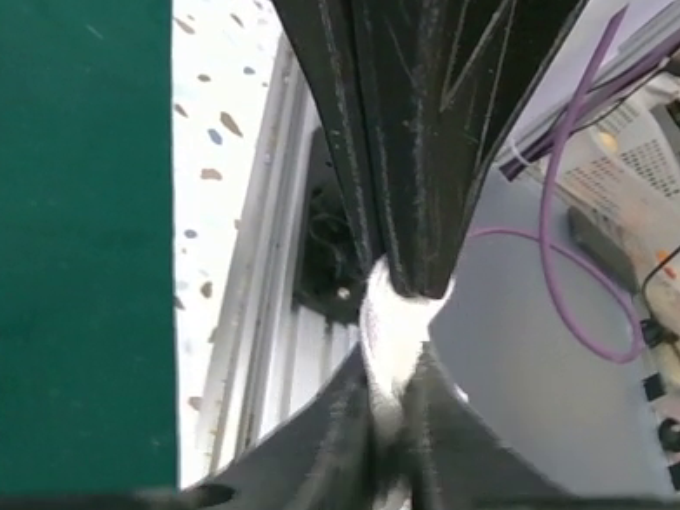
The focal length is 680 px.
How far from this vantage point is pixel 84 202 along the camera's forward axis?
0.422 m

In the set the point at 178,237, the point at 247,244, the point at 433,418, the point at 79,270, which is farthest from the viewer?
the point at 247,244

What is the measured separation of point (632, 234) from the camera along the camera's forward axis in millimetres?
1035

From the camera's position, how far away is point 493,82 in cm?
12.4

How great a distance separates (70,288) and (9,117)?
0.372 feet

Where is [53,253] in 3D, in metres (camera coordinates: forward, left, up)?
(0.391, 0.154, 0.001)

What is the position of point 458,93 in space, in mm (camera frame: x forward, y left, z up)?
(111, -20, 27)

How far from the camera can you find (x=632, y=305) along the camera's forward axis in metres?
0.901

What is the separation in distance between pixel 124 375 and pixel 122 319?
0.034 meters

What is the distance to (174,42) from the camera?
56.2 cm

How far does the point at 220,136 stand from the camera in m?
0.540

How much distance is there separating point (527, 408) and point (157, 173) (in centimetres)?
37.8

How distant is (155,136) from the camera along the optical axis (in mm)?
488

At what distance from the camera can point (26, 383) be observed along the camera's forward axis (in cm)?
34.6

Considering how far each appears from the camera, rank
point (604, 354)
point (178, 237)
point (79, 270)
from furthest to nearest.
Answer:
point (604, 354) → point (178, 237) → point (79, 270)

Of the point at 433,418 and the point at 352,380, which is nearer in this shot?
the point at 433,418

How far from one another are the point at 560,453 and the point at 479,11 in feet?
1.881

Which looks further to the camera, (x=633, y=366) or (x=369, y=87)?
(x=633, y=366)

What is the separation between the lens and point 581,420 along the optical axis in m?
0.661

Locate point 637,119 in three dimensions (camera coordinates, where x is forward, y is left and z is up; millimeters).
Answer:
(1155, -535, 244)

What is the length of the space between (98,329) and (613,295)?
2.299 ft

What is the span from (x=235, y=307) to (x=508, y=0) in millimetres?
363

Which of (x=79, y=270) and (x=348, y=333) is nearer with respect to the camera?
(x=79, y=270)
